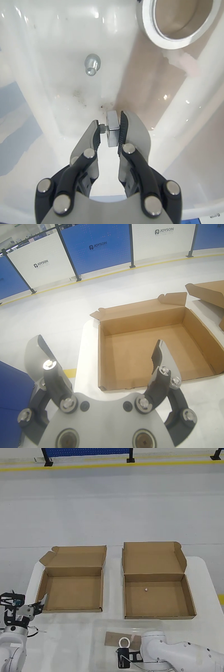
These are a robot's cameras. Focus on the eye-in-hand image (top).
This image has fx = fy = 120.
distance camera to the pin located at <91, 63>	9.8 centimetres.
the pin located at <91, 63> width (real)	1.3 centimetres.
